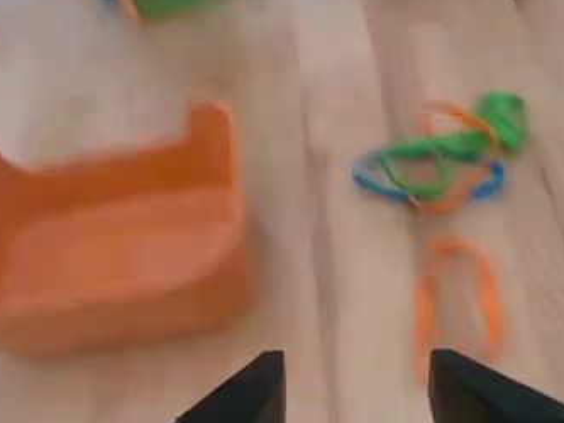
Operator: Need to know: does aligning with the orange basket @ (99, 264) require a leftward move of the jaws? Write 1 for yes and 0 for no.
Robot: 1
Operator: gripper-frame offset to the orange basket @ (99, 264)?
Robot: 120 mm left / 32 mm down / 180 mm forward
